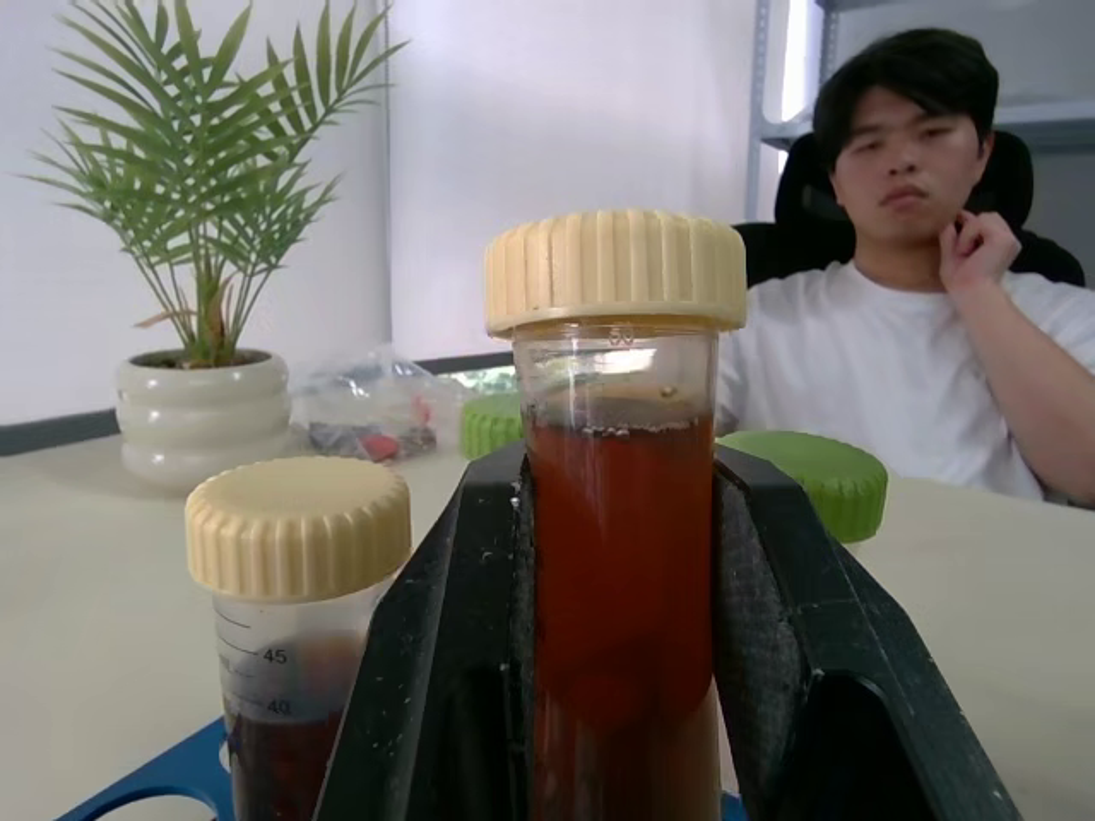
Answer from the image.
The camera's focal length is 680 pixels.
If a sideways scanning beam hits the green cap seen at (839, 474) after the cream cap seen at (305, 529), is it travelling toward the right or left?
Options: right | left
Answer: right
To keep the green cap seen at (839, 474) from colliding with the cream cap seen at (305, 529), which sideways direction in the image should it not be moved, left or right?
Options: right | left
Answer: left
